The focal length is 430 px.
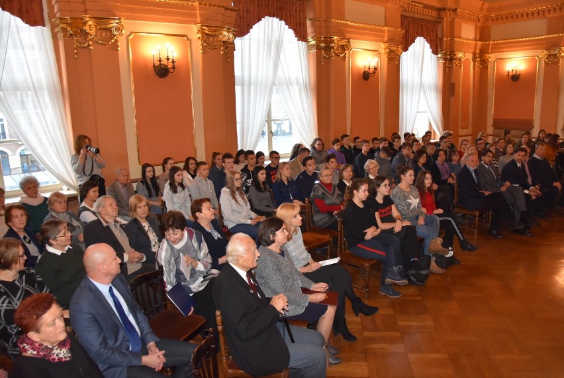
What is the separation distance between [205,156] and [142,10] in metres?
2.29

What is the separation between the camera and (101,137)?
19.6ft

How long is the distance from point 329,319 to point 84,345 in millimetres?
1794

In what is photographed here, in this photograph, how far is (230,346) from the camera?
8.79ft

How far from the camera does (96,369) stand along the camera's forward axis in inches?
94.3

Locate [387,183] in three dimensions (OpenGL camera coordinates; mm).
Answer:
(1227, 65, -5055)

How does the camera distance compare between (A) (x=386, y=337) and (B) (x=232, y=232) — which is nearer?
(A) (x=386, y=337)

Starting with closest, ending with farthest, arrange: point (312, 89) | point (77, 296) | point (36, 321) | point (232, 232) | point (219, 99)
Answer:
point (36, 321) → point (77, 296) → point (232, 232) → point (219, 99) → point (312, 89)

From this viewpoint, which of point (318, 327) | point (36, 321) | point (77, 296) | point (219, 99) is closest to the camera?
point (36, 321)

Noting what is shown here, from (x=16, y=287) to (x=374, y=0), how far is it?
355 inches

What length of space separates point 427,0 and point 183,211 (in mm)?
8933

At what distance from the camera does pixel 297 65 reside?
8.78m

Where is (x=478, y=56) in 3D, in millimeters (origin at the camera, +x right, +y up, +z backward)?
(5896, 3967, -13062)

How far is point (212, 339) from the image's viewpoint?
237cm

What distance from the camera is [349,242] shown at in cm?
473

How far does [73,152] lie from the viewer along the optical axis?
5.88 metres

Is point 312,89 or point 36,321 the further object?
point 312,89

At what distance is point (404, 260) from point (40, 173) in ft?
16.5

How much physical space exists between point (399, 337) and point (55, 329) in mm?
2864

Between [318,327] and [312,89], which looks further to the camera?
[312,89]

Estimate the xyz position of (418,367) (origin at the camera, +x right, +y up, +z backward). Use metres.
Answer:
(1.09, -1.41, -3.46)

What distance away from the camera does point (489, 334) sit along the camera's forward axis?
3910mm

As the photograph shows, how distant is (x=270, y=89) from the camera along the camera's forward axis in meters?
8.16
